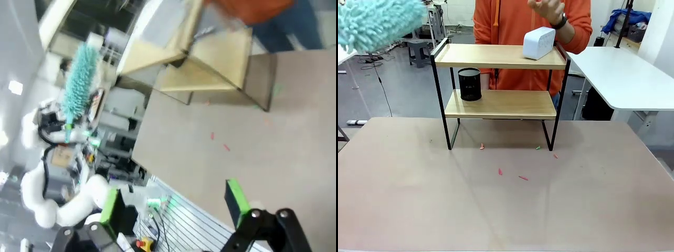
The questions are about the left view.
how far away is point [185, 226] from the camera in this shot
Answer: 83.0 centimetres
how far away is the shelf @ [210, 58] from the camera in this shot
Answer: 55.6 centimetres
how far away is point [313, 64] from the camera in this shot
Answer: 41.3 centimetres
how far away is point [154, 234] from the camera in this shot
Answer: 96.3 centimetres
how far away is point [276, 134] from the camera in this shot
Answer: 48.2 centimetres
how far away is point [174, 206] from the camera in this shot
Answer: 93.0 centimetres
